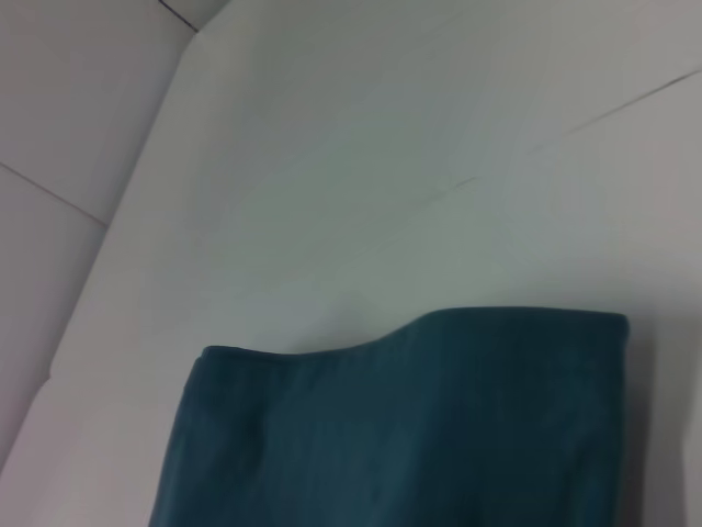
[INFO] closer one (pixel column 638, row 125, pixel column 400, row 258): pixel column 638, row 125
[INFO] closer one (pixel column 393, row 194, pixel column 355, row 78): pixel column 393, row 194
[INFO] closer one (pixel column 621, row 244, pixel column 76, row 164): pixel column 621, row 244
